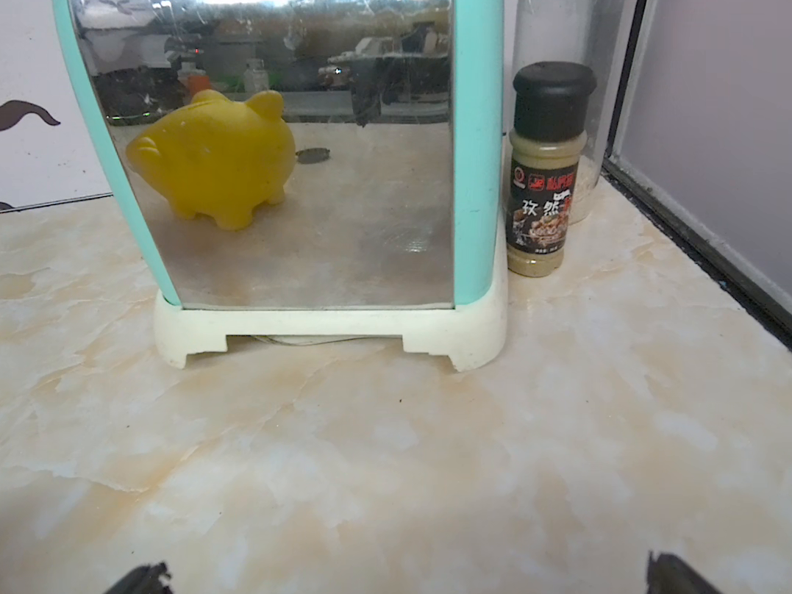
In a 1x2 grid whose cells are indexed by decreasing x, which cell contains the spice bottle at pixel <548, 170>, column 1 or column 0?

column 0

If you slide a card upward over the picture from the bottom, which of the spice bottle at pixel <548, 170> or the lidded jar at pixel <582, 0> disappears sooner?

the spice bottle

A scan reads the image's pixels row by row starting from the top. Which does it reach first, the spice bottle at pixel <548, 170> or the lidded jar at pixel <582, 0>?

the lidded jar

